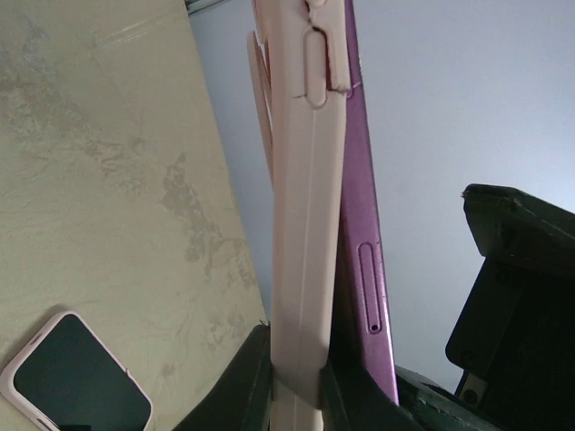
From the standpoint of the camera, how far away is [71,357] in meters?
0.295

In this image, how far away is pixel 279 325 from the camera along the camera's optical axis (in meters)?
0.066

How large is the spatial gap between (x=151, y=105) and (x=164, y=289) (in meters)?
0.261

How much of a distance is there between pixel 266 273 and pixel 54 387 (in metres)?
0.542

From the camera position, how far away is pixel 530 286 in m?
0.146

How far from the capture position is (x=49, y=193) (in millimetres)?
322

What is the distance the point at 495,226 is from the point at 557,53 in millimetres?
726

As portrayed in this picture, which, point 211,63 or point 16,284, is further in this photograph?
point 211,63

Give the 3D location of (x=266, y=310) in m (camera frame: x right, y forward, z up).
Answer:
(-0.044, 0.753, -0.202)

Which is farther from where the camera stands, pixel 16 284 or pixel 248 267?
pixel 248 267

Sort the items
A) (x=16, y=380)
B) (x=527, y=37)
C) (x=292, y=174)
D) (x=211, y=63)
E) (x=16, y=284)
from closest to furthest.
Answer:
(x=292, y=174) < (x=16, y=380) < (x=16, y=284) < (x=527, y=37) < (x=211, y=63)

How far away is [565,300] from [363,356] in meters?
0.116

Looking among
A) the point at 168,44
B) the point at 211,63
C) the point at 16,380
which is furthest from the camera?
the point at 211,63

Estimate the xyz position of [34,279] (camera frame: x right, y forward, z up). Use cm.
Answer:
(-20.8, 29.1, -5.3)

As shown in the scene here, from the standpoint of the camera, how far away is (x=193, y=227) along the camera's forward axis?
54.2 centimetres

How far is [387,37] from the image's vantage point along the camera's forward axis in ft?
2.233

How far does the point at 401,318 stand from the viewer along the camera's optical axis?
757 millimetres

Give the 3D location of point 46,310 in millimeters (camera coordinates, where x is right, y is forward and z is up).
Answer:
(-202, 295, -80)

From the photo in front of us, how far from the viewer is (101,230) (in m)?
0.370

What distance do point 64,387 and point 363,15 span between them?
0.739 meters

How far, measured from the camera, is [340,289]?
7.2cm

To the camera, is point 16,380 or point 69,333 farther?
point 69,333

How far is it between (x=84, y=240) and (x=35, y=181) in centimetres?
6.9
